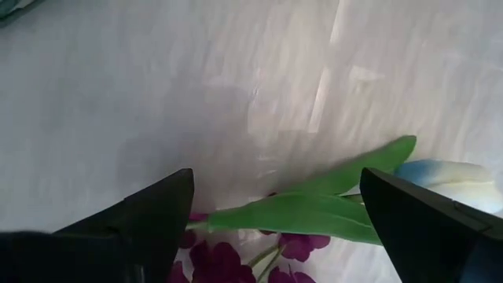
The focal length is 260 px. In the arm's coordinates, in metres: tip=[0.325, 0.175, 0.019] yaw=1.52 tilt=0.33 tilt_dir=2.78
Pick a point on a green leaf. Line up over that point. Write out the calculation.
Green leaf: at (315, 211)
Where the gripper would land: (267, 175)
Offset right in the image ≈ 0.018 m
Offset up in the image ≈ -0.012 m
Image right, in the arm's axes = (cos(yaw), sin(yaw)) = (cos(1.52), sin(1.52)) = (0.051, 0.999)
Image up, in the arm's axes = (-sin(yaw), cos(yaw)) = (-0.999, 0.051)
Move = offset right · image right + offset up · image up = 0.018 · (0.051, 0.999) + (-0.012) · (-0.999, 0.051) = (0.013, 0.017) m
New position = tip + move = (0.325, 0.175) + (0.013, 0.017) = (0.338, 0.192) m
Distance to move = √(0.013² + 0.017²) = 0.021 m
Already lined up (within 0.02 m)? 0.021 ≥ 0.02, so no
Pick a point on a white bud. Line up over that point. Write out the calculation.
White bud: at (448, 177)
Where the gripper would land: (267, 175)
Offset right in the image ≈ 0.083 m
Offset up in the image ≈ 0.001 m
Image right, in the arm's axes = (cos(yaw), sin(yaw)) = (cos(1.52), sin(1.52)) = (0.051, 0.999)
Image up, in the arm's axes = (-sin(yaw), cos(yaw)) = (-0.999, 0.051)
Move = offset right · image right + offset up · image up = 0.083 · (0.051, 0.999) + 0.001 · (-0.999, 0.051) = (0.003, 0.083) m
New position = tip + move = (0.325, 0.175) + (0.003, 0.083) = (0.328, 0.258) m
Distance to move = √(0.003² + 0.083²) = 0.083 m
Already lined up (within 0.02 m)? 0.083 ≥ 0.02, so no
